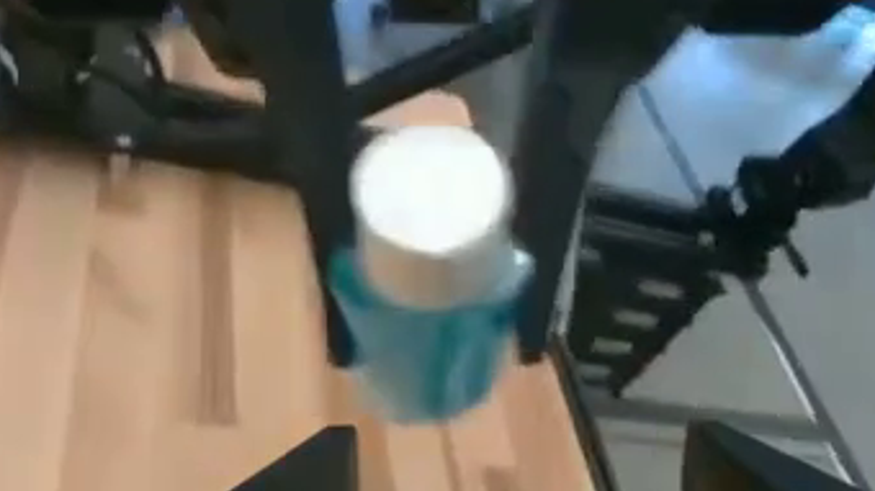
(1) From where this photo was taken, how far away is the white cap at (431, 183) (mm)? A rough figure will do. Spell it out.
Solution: One hundred eighteen millimetres
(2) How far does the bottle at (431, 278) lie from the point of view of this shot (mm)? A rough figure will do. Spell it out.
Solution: One hundred twenty-one millimetres
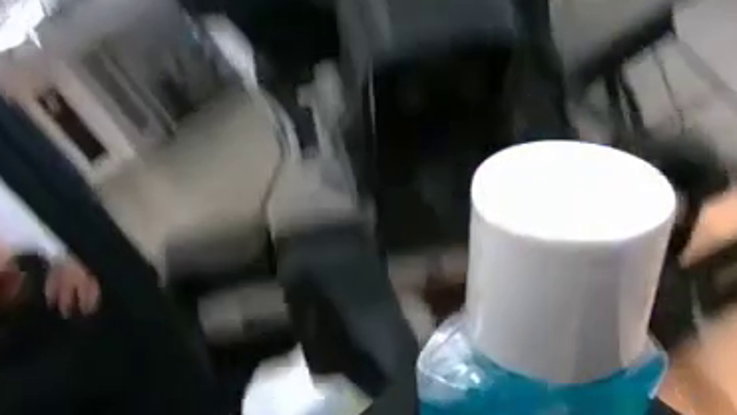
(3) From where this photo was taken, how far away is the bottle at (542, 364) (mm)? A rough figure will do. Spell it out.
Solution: Seventy-three millimetres
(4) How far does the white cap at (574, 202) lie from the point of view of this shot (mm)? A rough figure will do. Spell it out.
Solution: Sixty-eight millimetres
